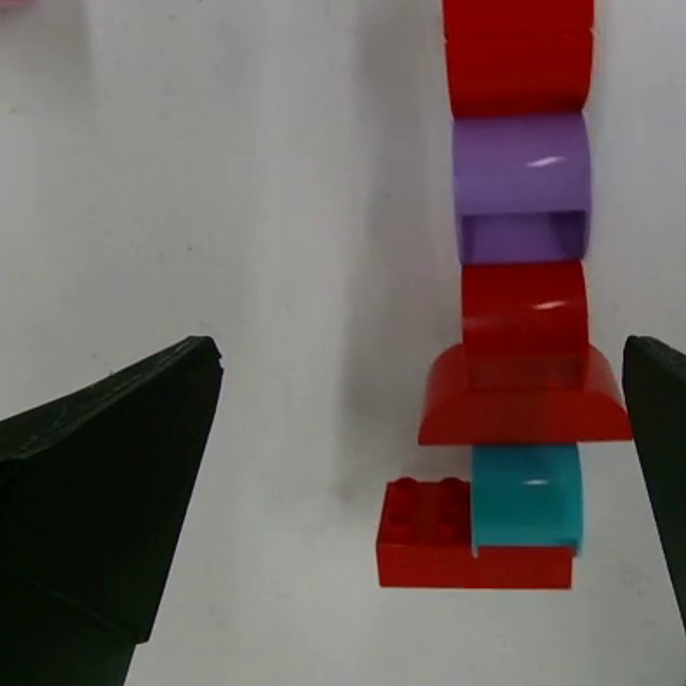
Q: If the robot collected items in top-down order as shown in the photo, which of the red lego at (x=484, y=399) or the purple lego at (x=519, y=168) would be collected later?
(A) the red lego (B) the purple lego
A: A
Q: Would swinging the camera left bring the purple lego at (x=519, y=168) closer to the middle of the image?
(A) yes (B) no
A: B
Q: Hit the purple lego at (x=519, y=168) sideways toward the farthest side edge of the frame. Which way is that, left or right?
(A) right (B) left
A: B
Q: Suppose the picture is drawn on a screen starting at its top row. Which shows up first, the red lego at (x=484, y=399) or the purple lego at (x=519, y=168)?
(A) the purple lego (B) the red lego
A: A
